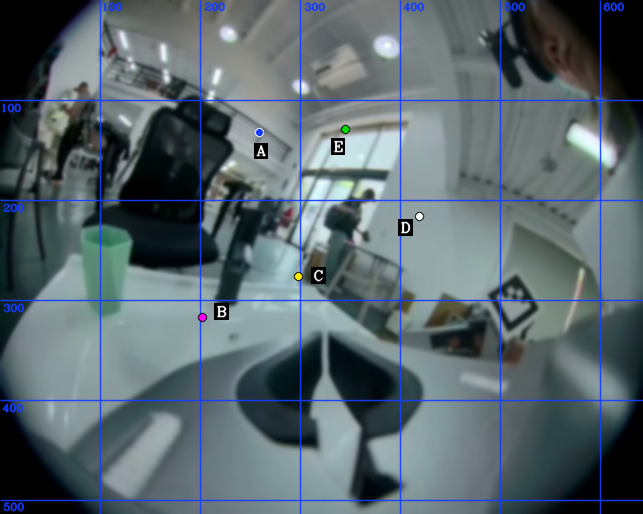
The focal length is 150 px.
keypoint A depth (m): 4.13
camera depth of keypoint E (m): 4.13
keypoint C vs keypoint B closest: keypoint B
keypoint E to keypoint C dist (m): 5.06
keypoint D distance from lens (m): 2.32
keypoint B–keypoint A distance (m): 6.26
